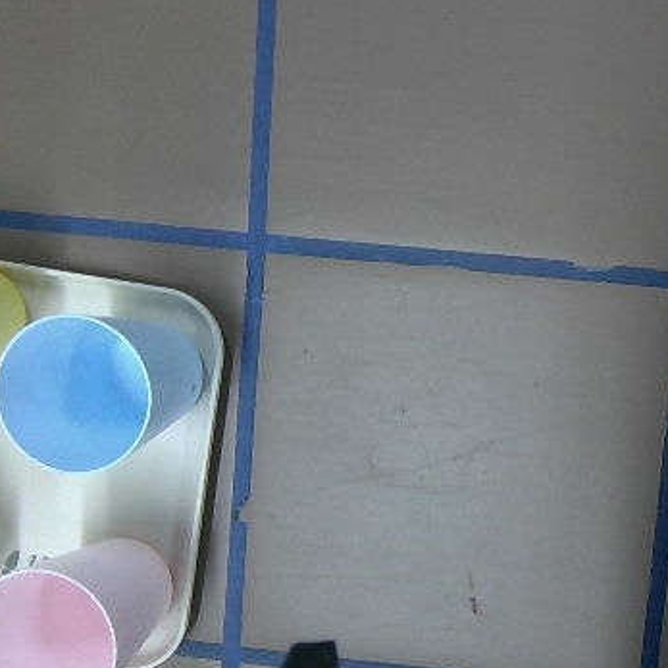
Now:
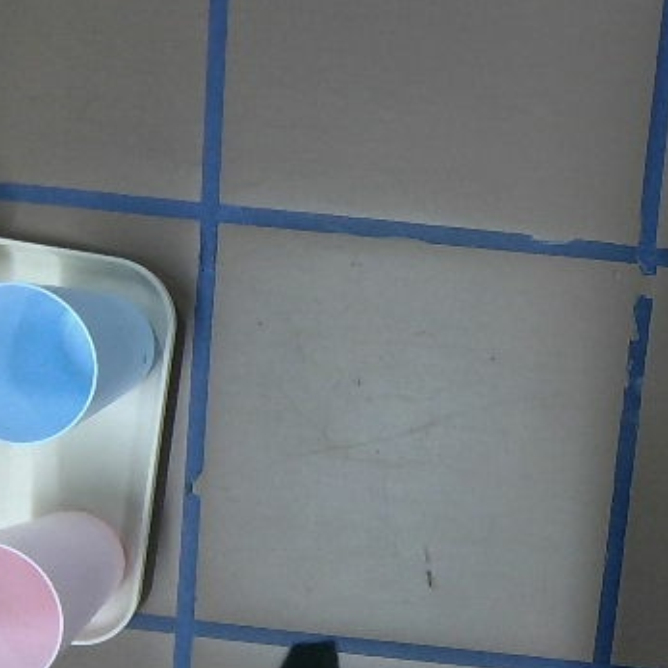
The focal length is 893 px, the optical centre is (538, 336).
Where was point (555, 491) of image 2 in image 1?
[599, 517]
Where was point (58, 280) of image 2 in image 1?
[109, 310]
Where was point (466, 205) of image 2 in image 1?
[509, 233]
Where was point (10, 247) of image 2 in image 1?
[62, 278]
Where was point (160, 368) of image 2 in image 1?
[208, 397]
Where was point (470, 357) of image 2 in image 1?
[513, 383]
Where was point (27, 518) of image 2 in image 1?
[78, 546]
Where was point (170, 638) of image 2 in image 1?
[216, 665]
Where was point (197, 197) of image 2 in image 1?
[244, 228]
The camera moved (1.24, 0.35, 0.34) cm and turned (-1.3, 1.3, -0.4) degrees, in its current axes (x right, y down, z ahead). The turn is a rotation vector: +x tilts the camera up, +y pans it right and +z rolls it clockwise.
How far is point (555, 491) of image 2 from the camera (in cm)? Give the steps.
Match in image 1: (599, 517)
Lens distortion: small
Without the rotation = (599, 517) rotated by (1.3, -1.3, 0.4) degrees = (577, 496)
Shift in x = 577 - 555 = 22 px
Pixels from centre = 577 - 538 = 39 px
Depth = (focal length · move right - pixels from centre · move ahead) / shift = (893 · 1.24 - 39 · 0.34) / 22 = (1107.32 - 13.26) / 22 = 1094.06 / 22 = 49.7 cm
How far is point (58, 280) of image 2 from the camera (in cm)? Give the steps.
Match in image 1: (109, 310)
Lens distortion: small
Without the rotation = (109, 310) rotated by (1.3, -1.3, 0.4) degrees = (84, 286)
Shift in x = 84 - 58 = 26 px
Pixels from centre = 84 - 538 = -454 px
Depth = (focal length · move right - pixels from centre · move ahead) / shift = (893 · 1.24 - (-454) · 0.34) / 26 = (1107.32 - (-154.36)) / 26 = 1261.68 / 26 = 48.5 cm
